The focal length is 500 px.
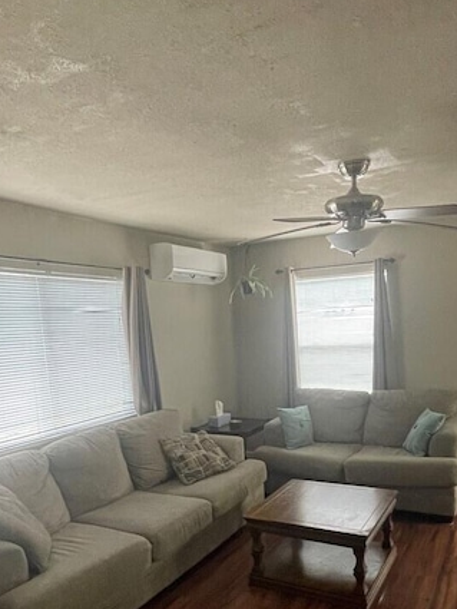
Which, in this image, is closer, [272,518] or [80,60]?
[80,60]

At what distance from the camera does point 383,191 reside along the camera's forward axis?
3.53 metres

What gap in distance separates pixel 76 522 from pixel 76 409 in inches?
40.3

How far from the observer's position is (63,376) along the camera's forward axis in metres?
3.72

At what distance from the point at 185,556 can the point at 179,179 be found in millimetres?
2306

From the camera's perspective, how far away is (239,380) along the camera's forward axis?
5734 mm

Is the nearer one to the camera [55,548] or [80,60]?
[80,60]

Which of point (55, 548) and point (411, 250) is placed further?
point (411, 250)

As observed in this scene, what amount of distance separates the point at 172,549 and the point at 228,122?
2244 millimetres

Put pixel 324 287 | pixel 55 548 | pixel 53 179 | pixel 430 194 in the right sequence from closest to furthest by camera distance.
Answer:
pixel 55 548, pixel 53 179, pixel 430 194, pixel 324 287

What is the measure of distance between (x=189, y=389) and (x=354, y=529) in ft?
8.79

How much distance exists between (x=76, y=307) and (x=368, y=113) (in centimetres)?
254

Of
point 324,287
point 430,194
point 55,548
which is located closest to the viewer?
point 55,548

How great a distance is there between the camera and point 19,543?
2212 mm

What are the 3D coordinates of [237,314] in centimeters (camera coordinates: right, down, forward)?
(11, 18, 573)

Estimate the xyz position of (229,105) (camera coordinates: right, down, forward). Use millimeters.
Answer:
(11, -728, 2113)

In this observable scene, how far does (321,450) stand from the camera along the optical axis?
4265mm

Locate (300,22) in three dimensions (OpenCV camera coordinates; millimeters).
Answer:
(208, -768, 1597)

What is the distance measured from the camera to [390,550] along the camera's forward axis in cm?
304

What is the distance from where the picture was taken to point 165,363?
4.72 m

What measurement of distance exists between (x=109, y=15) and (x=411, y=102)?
3.93ft

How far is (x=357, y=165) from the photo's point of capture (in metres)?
2.82

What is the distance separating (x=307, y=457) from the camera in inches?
162
